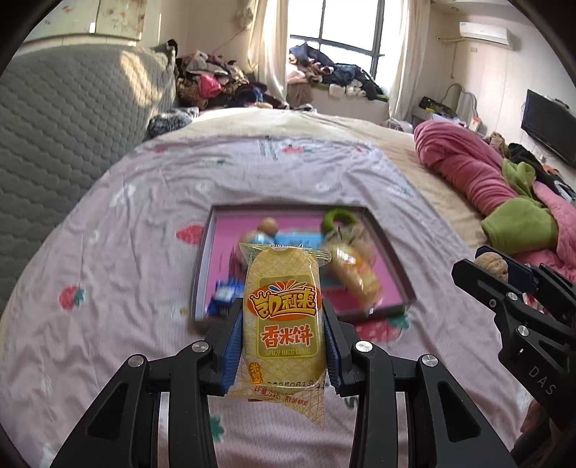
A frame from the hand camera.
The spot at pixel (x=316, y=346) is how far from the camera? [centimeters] 9.1 centimeters.
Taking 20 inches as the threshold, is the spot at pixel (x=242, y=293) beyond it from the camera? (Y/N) N.
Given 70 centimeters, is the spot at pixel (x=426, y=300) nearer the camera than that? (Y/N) Y.
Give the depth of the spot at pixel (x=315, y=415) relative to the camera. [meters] 0.086 meters.
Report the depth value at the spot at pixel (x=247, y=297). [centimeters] 10.8 centimeters.
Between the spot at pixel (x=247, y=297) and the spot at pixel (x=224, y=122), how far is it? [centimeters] 114.6 centimeters.
